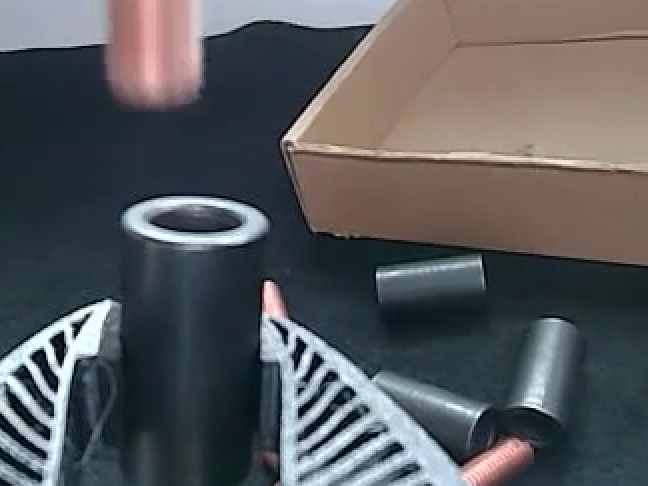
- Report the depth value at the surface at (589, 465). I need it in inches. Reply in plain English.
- In camera coordinates, the surface at (589, 465) has a depth of 9.7 in.
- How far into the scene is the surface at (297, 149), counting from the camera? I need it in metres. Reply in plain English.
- Looking through the camera, the surface at (297, 149) is about 0.331 m away.
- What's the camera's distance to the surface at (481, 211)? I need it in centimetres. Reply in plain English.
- The camera is separated from the surface at (481, 211) by 30.8 cm.
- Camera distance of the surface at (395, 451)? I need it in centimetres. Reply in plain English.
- The z-distance from the camera to the surface at (395, 451) is 10.5 cm.
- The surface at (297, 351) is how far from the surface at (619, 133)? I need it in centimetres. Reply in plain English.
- The distance from the surface at (619, 133) to the surface at (297, 351) is 26.9 cm.
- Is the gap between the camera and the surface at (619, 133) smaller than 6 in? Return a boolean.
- false
